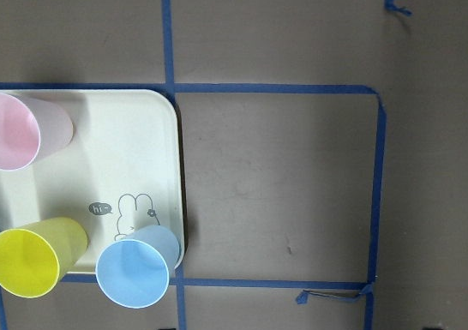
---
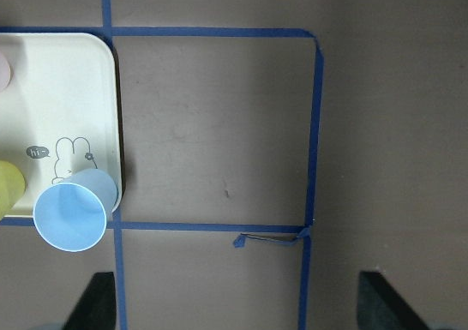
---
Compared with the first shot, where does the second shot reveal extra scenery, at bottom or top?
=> Bottom
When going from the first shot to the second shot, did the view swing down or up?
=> Down
